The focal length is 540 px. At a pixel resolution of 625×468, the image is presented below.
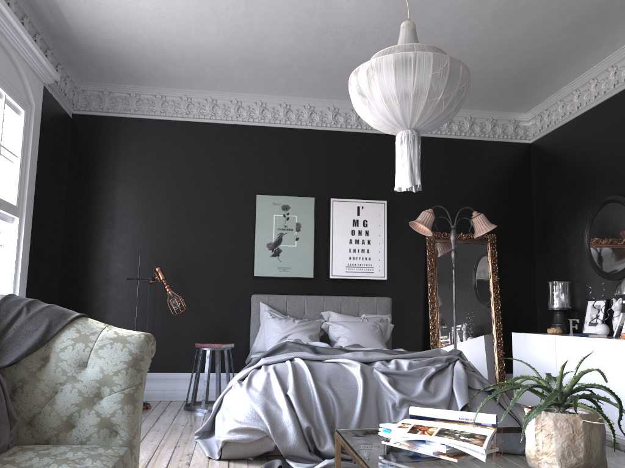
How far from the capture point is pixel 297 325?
6.21 m

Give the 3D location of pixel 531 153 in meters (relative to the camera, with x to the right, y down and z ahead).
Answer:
(3.09, -1.29, 7.64)

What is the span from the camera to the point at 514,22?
17.2ft

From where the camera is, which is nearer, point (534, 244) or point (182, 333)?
point (182, 333)

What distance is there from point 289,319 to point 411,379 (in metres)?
2.32

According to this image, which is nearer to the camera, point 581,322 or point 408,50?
point 408,50

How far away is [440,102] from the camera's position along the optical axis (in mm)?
3275

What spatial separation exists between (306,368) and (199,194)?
11.2ft

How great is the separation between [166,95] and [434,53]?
4638 mm

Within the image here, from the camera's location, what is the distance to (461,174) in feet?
24.4

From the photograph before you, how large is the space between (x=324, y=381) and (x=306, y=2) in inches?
133

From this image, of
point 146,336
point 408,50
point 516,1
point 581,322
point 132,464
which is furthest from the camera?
point 581,322

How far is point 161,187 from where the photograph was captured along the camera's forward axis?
6.86 meters

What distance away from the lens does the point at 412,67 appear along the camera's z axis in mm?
3163

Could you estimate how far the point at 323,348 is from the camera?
4756 mm

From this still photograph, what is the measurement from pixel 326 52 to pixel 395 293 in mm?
3144

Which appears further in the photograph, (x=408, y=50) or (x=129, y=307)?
(x=129, y=307)

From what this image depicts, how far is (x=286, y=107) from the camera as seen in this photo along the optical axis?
7156 mm

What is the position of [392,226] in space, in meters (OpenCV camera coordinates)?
(1.07, -0.25, 7.22)

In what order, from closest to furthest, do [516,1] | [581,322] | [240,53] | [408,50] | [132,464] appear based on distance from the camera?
1. [132,464]
2. [408,50]
3. [516,1]
4. [240,53]
5. [581,322]

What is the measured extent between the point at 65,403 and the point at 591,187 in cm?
596

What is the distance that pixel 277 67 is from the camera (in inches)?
248

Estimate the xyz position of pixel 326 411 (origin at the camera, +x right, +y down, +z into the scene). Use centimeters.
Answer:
(11, 123, 401)
